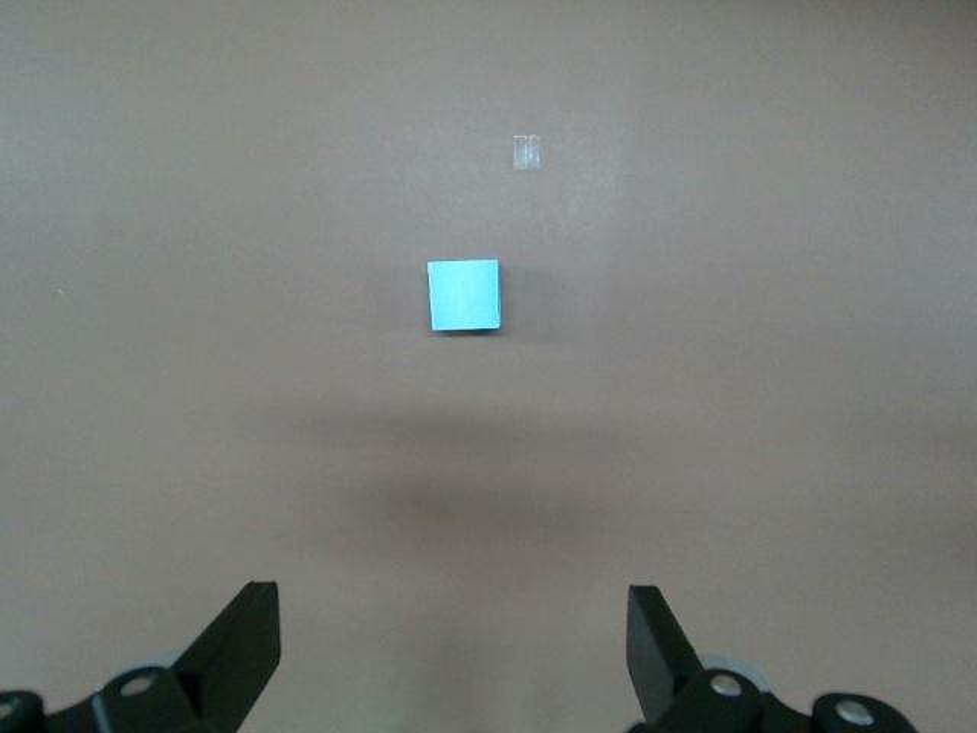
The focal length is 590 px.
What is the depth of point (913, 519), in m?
0.61
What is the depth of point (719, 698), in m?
0.10
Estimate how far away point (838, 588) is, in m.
0.63
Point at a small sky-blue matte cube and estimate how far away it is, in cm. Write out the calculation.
Position in the image: (466, 297)
Edges: (430, 296), (500, 294)
Span in the image = sqrt((500 - 430)^2 + (296 - 294)^2) = 70 px
True span ≈ 6.3 cm
Depth = focal length * true span / span in the image = 590 * 6.3 / 70 = 53.1 cm
